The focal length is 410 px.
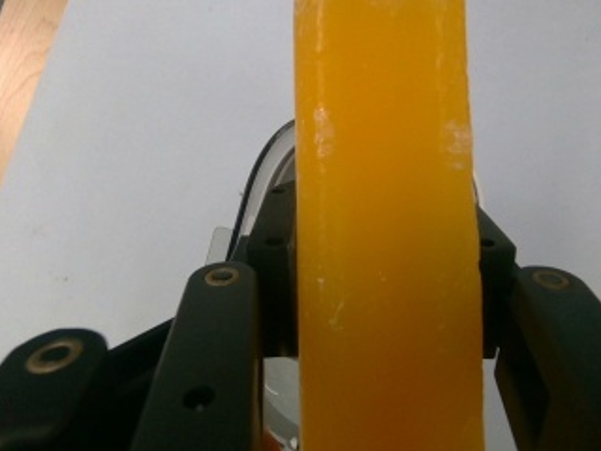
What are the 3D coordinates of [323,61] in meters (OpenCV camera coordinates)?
(0.005, -0.031, 0.077)

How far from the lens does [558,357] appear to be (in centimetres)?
5.5

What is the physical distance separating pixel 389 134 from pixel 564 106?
0.161m

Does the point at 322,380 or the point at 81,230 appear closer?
the point at 322,380

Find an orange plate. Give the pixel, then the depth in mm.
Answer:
(387, 233), 74 mm

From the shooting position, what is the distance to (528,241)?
18.1 cm

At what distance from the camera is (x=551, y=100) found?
186mm

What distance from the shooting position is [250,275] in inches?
3.10

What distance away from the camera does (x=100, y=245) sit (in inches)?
8.71

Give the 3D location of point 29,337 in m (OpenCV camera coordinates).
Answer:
(-0.139, 0.058, 0.222)

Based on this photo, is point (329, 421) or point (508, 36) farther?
point (508, 36)

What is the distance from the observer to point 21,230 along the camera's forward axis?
0.231 m

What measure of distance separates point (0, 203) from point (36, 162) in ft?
0.097

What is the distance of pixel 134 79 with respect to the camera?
0.231m

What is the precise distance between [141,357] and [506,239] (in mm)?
74

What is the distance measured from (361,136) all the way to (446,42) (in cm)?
2.5

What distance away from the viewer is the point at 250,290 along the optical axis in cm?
7.4

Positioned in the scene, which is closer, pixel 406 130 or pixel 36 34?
pixel 406 130
